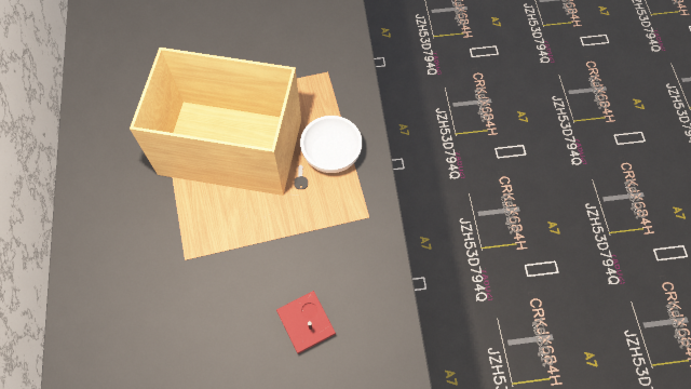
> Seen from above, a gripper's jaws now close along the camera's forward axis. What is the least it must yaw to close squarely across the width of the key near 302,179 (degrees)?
approximately 87°
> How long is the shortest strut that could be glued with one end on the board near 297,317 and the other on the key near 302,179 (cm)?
approximately 17 centimeters
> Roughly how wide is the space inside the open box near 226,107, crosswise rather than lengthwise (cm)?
approximately 13 centimeters
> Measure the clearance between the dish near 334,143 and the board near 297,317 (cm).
approximately 19 centimeters
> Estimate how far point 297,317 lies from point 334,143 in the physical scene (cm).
approximately 29 centimeters
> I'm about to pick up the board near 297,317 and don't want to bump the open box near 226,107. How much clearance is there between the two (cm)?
approximately 16 centimeters
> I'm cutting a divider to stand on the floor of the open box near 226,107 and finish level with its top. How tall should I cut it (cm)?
approximately 14 centimeters
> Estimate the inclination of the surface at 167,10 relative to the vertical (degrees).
approximately 90°
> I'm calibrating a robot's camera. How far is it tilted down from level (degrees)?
approximately 66°
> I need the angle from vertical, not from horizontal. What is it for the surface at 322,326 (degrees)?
approximately 90°
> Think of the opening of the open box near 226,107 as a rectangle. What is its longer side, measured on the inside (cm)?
approximately 20 centimeters
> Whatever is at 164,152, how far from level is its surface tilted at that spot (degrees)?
approximately 90°
